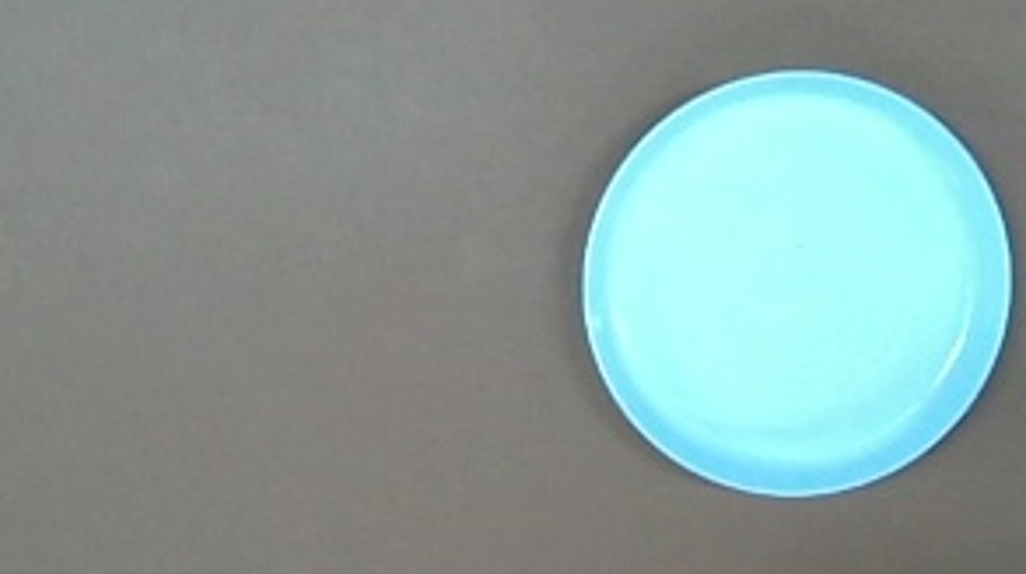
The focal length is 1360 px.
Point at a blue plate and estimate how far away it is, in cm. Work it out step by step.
Position in the image: (800, 250)
Edges: (586, 283), (1010, 283)
Apparent size = 1010 - 586 = 424 px
Real size ≈ 18.5 cm
Depth = focal length × real size / apparent size = 1360 × 18.5 / 424 = 59.3 cm
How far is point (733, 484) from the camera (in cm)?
61.2
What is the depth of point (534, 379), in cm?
62.7
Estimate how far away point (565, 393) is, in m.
0.627
